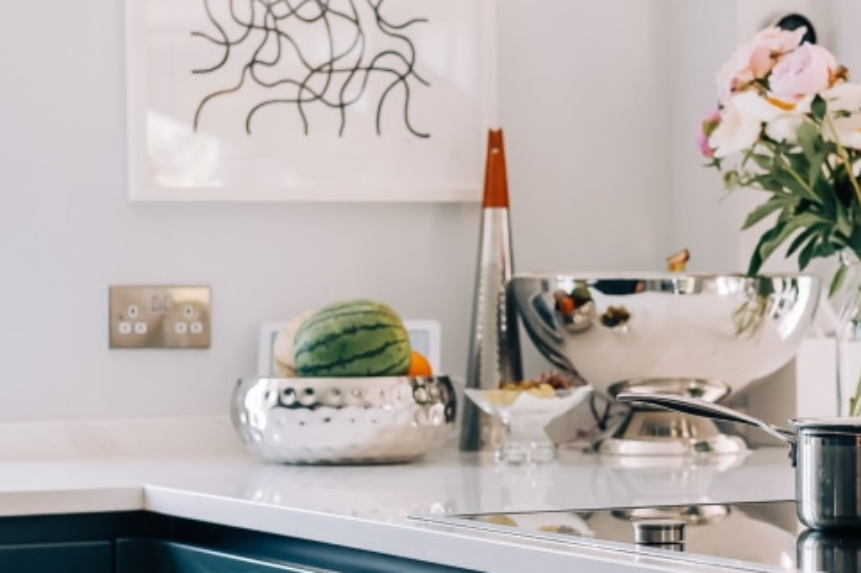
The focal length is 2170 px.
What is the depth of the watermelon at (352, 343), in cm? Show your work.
Edge pixels: (293, 338), (408, 338)
Real size ≈ 15.6 cm
Size in pixels = 408 - 293 = 115 px
Depth = focal length * real size / size in pixels = 2170 * 15.6 / 115 = 294.4 cm
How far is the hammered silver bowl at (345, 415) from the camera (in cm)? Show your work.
Edge pixels: (233, 419), (455, 417)
Real size ≈ 29.5 cm
Size in pixels = sqrt((455 - 233)^2 + (419 - 417)^2) = 222 px
Depth = focal length * real size / size in pixels = 2170 * 29.5 / 222 = 288.4 cm
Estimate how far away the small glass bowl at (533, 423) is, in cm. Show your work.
Edge pixels: (465, 394), (591, 390)
Real size ≈ 16.7 cm
Size in pixels = sqrt((591 - 465)^2 + (394 - 390)^2) = 126 px
Depth = focal length * real size / size in pixels = 2170 * 16.7 / 126 = 287.6 cm
